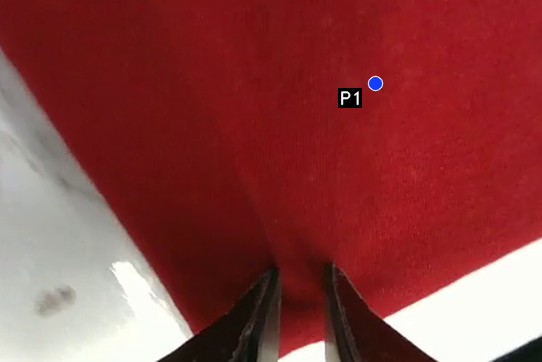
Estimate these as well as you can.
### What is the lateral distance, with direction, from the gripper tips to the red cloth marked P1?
Right: 2.0 centimetres.

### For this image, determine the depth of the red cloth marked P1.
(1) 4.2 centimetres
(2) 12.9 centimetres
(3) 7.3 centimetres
(2)

